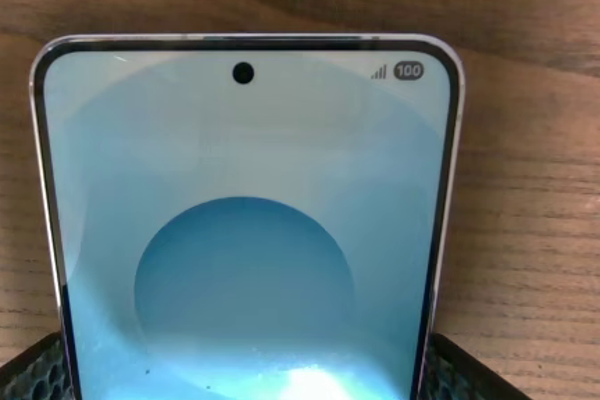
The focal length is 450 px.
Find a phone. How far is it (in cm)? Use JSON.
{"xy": [246, 152], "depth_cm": 7.3}
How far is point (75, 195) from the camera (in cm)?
7.7
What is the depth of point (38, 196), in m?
0.086
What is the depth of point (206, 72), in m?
0.070
